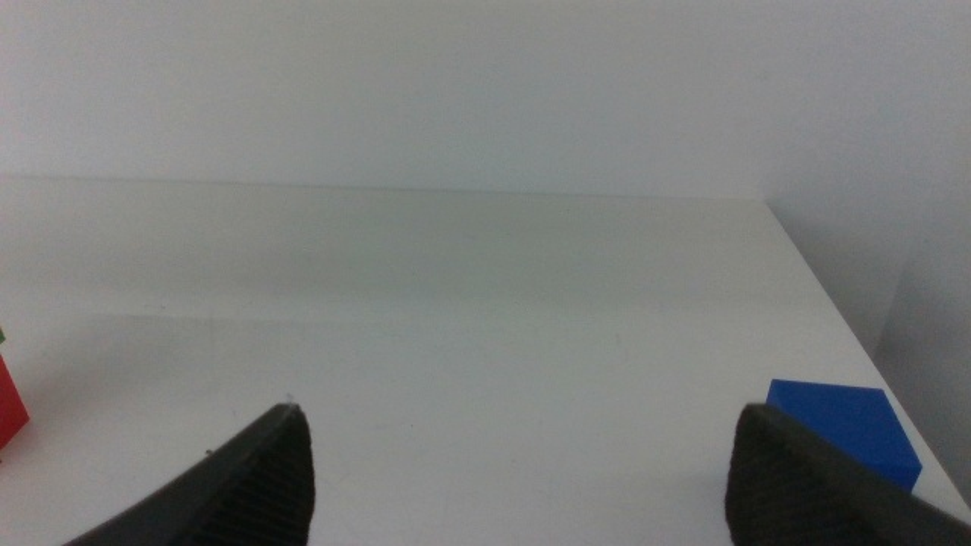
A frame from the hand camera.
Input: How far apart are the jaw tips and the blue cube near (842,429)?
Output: 0.215 metres
